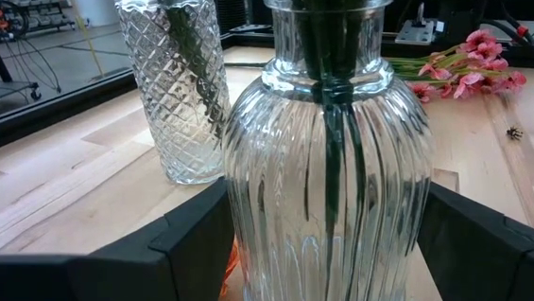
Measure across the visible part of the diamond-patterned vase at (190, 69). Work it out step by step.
True span ≈ 5.2 cm
Endpoints: (136, 80), (223, 63)
Span in the image = sqrt((223 - 136)^2 + (80 - 63)^2) = 89 px
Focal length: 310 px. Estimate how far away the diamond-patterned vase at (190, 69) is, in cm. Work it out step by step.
Depth = focal length * true span / span in the image = 310 * 5.2 / 89 = 18.1 cm
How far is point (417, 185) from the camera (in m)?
0.083
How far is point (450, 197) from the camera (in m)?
0.087
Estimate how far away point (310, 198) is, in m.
0.077
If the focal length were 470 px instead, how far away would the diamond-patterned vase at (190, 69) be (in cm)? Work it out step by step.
Depth = focal length * true span / span in the image = 470 * 5.2 / 89 = 27.5 cm
